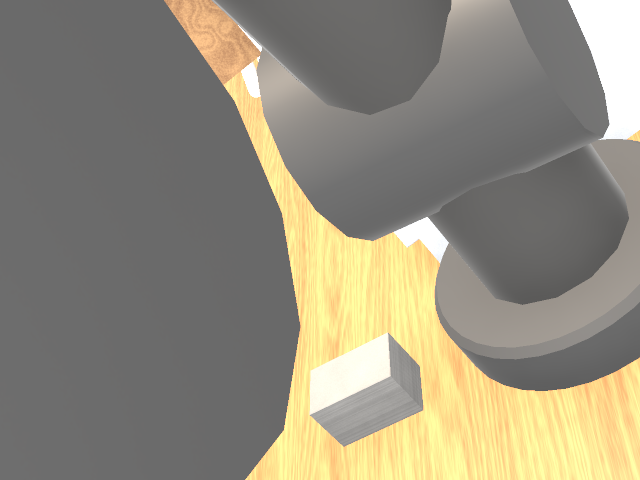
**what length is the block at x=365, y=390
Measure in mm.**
64 mm

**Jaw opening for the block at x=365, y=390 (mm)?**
45 mm

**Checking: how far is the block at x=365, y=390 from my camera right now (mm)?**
568 mm

